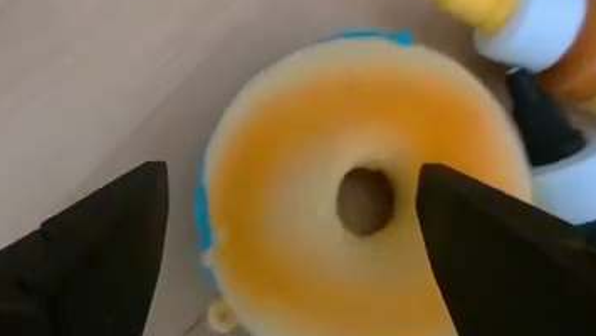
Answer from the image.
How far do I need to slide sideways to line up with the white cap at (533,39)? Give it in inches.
Right by 2.7 in.
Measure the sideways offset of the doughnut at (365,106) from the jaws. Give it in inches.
Right by 0.8 in.
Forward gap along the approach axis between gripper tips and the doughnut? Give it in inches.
Approx. 1.1 in.
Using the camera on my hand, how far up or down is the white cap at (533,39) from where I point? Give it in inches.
Up by 0.8 in.
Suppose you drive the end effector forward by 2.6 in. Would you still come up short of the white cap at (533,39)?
No.
